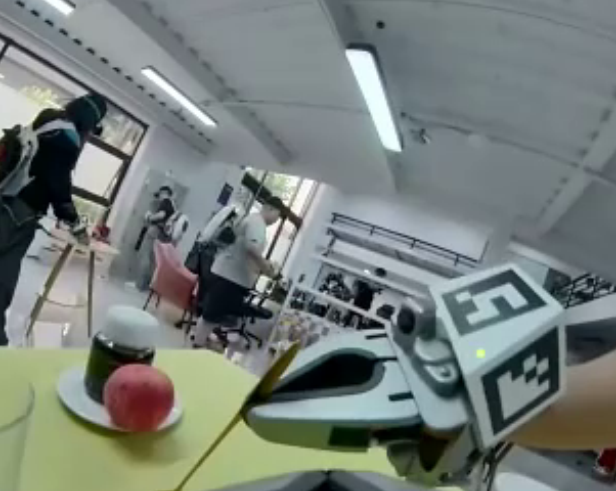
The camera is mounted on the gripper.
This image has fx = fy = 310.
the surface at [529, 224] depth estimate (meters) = 3.214
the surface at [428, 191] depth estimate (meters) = 3.872
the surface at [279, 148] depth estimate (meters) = 4.530
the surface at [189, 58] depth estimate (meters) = 3.104
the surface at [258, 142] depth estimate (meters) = 4.363
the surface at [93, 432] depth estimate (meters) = 0.231
